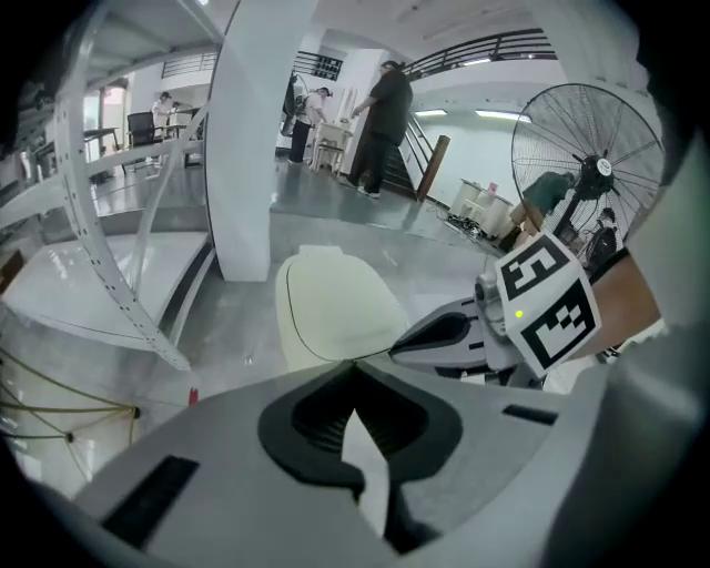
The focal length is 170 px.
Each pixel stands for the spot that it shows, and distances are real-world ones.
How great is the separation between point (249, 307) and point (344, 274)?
55.7 centimetres

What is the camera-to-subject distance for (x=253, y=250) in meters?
0.68

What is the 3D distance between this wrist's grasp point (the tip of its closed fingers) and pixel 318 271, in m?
0.24

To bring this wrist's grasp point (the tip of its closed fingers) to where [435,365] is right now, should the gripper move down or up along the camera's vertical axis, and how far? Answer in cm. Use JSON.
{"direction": "down", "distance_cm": 2.5}

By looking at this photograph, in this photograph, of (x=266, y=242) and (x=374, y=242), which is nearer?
(x=266, y=242)

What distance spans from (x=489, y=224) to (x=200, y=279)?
3.59 metres

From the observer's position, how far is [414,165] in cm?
294.2

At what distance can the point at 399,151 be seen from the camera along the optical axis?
10.439 feet

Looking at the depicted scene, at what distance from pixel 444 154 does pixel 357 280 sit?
338.1 cm

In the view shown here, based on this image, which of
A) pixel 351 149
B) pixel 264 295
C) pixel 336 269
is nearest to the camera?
pixel 336 269

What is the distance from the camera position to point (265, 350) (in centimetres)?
54.9

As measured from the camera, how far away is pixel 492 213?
2.25 m

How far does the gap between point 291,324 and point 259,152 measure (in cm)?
59.7

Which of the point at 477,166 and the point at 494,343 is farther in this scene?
the point at 477,166

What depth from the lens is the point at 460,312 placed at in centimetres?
15.9

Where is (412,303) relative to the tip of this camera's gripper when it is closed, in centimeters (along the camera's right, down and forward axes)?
(34.3, 8.5, 82.5)

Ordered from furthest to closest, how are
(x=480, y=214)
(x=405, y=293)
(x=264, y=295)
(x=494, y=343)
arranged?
(x=480, y=214) → (x=405, y=293) → (x=264, y=295) → (x=494, y=343)

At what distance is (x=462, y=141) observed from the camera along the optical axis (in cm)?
286.8

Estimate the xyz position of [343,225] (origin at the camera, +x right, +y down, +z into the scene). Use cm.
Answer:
(-4.7, -29.4, 88.0)

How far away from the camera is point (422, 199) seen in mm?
2868

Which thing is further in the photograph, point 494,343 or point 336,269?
point 336,269

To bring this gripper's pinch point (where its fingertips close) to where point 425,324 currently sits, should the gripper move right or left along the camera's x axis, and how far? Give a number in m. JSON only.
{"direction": "right", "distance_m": 0.078}

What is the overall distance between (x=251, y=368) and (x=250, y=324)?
18.7cm

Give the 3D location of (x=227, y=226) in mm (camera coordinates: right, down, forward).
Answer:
(-498, -213, 563)

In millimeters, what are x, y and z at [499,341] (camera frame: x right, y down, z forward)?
(119, 49, 103)

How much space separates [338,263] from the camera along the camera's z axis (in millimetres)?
357

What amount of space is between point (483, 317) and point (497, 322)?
0.02m
